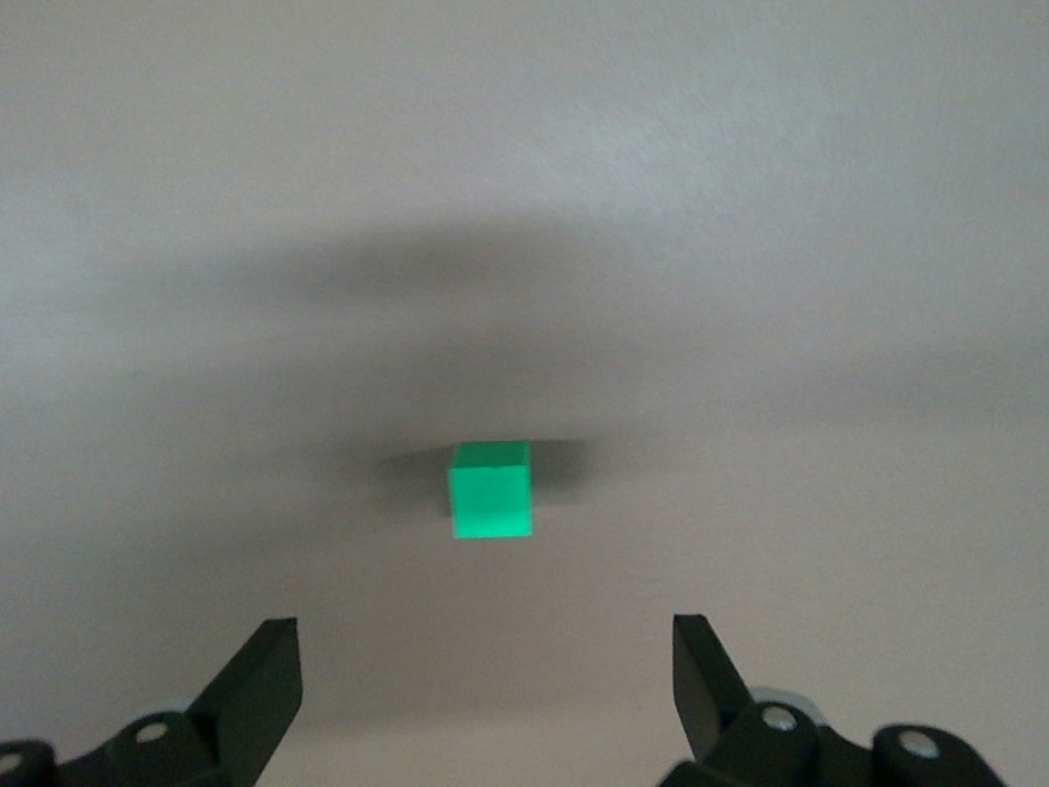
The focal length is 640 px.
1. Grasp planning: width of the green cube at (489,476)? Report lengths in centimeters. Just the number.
4
